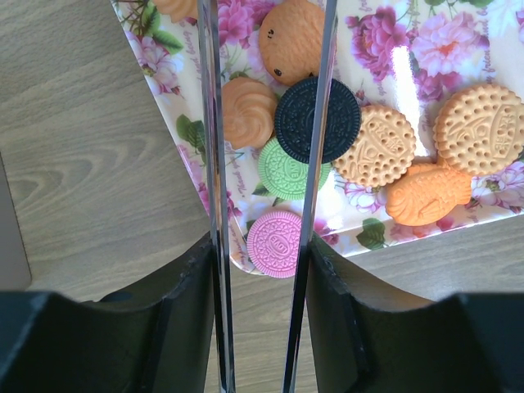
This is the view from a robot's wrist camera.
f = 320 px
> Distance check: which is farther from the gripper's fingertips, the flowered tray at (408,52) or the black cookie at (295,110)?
The flowered tray.
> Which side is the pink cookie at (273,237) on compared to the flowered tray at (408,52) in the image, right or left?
Left.
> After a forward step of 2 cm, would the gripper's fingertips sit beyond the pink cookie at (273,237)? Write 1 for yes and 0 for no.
0
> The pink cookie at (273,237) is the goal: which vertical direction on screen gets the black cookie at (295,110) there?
Down.
